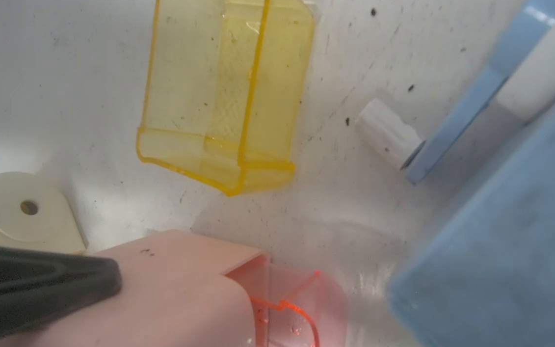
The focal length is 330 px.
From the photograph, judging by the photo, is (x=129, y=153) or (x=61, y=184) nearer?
(x=129, y=153)

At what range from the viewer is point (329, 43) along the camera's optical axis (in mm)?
114

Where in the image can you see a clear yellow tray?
(229, 84)

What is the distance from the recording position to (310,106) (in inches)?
4.66

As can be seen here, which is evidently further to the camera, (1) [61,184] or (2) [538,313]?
(1) [61,184]

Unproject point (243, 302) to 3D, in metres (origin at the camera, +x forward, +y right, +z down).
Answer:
(0.098, -0.011, 0.037)

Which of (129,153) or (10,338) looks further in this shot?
(129,153)

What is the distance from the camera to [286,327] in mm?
130

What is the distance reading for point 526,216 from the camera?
5.4 cm

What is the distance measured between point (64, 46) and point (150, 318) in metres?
0.161

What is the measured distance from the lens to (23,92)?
0.201m

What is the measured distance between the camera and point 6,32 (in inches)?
8.01

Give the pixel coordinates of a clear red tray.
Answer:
[290, 339]

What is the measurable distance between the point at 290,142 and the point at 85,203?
0.133 m

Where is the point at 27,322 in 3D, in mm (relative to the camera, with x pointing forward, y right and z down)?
(76, -62, 35)

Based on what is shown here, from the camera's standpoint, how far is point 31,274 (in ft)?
0.276

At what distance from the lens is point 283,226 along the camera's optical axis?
0.127m

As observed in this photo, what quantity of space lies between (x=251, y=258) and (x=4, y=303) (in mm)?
74

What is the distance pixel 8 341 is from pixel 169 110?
9.7 cm
